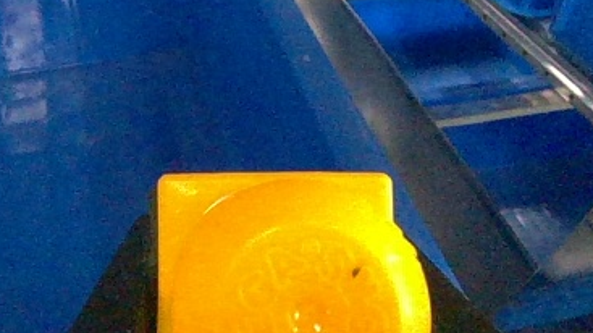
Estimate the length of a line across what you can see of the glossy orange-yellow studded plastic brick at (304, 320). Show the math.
Real size: about 3.1 cm
Endpoints: (157, 320), (432, 320)
Size in the image = 432 - 157 = 275 px
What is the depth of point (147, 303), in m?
0.07
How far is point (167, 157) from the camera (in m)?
0.47
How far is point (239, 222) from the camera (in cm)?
7.2
